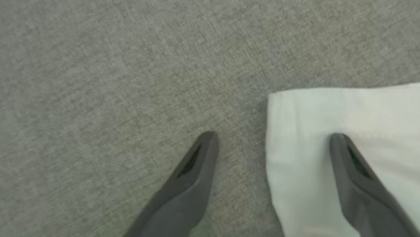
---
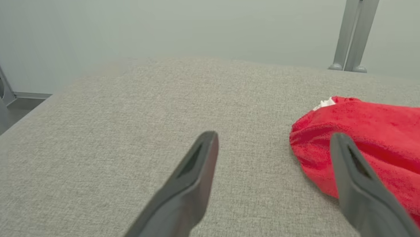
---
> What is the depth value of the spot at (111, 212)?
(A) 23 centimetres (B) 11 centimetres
(A) 23 centimetres
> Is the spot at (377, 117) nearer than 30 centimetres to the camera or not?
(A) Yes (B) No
(A) Yes
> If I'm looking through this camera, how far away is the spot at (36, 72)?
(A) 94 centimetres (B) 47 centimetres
(A) 94 centimetres
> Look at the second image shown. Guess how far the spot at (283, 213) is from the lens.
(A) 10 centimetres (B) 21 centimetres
(B) 21 centimetres
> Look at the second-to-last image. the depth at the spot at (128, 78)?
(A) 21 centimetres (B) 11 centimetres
(B) 11 centimetres
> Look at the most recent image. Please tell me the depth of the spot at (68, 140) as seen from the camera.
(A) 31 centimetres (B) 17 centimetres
(A) 31 centimetres
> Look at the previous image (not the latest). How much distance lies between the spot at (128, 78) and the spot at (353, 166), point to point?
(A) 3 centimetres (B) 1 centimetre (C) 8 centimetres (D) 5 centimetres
(C) 8 centimetres
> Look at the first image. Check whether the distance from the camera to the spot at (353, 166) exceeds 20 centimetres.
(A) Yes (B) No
(B) No
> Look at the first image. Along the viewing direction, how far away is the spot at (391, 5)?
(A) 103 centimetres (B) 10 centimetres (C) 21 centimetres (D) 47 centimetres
(B) 10 centimetres
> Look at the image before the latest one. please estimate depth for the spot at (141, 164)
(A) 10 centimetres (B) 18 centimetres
(A) 10 centimetres
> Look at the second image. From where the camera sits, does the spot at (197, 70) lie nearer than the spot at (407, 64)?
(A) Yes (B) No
(A) Yes
